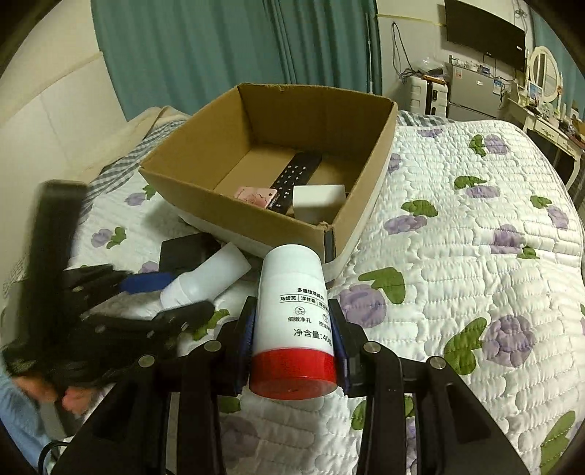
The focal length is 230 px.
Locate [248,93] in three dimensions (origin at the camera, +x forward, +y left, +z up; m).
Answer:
(0.259, 0.060, 0.213)

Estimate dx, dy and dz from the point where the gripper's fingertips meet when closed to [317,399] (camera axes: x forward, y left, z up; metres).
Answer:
(0.003, -0.017, -0.072)

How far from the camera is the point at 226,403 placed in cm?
13.2

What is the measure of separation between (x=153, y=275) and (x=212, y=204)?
0.104 m

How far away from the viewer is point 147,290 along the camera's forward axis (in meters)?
0.186

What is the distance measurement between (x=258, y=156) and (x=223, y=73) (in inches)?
53.73

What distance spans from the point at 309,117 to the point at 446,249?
224 mm

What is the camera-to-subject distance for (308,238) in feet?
0.428

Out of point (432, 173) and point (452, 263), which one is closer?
point (452, 263)

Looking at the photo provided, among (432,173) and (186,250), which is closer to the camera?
(186,250)

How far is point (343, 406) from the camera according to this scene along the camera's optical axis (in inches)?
4.94

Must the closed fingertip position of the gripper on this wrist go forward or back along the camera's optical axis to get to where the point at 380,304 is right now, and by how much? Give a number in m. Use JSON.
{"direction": "forward", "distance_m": 0.034}

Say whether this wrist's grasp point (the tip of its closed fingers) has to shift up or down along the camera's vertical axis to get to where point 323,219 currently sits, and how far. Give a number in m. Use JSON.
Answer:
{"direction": "up", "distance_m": 0.062}

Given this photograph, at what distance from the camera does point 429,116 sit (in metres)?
0.320

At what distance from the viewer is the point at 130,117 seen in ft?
2.441

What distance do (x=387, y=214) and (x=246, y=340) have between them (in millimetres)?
212

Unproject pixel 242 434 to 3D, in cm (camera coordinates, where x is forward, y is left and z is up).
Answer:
(11.3, 3.5, -13.1)

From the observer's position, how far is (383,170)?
0.204 meters

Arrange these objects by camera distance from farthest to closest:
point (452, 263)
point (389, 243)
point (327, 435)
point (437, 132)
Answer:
point (437, 132) > point (389, 243) > point (452, 263) > point (327, 435)

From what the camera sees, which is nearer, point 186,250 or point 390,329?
point 390,329

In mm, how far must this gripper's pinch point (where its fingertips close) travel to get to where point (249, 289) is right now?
101

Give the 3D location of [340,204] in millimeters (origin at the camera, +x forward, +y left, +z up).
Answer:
(200, -44, 37)

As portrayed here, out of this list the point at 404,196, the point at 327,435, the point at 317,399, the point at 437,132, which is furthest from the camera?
the point at 437,132

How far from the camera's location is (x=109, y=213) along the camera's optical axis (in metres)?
0.284

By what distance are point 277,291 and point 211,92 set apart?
1.515 metres

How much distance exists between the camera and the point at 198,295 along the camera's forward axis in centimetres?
19.1

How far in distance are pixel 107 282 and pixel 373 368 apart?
20.2 cm
